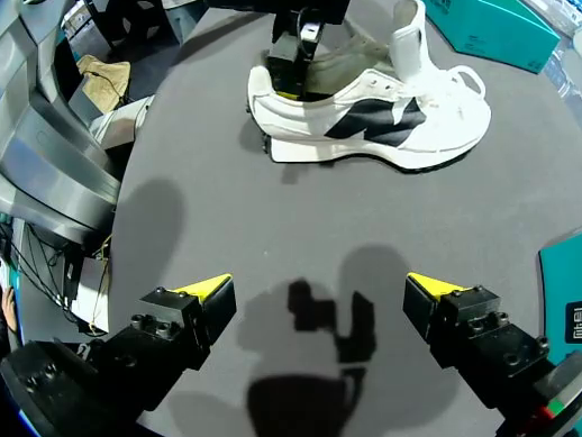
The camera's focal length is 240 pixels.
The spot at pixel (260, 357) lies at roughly 0.22 metres from the camera.
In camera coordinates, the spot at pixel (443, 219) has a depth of 0.23 metres.
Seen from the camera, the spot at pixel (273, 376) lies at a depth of 0.21 metres.
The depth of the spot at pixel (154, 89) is 1.46 metres.
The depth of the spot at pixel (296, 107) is 0.21 metres.
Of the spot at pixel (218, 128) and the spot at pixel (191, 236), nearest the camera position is the spot at pixel (191, 236).
